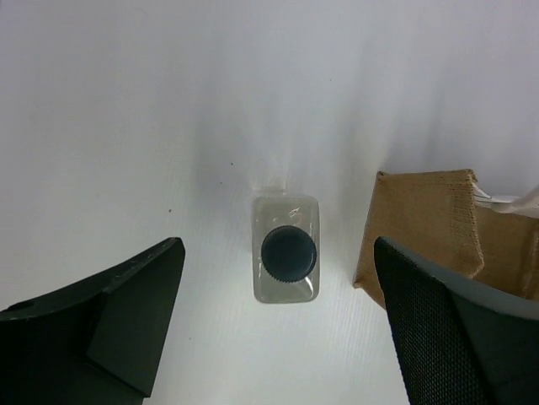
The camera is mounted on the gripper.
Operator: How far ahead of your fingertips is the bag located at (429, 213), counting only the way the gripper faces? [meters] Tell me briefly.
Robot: Approximately 0.087 metres.
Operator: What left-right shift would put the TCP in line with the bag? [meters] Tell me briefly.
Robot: Looks like 0.127 metres right.
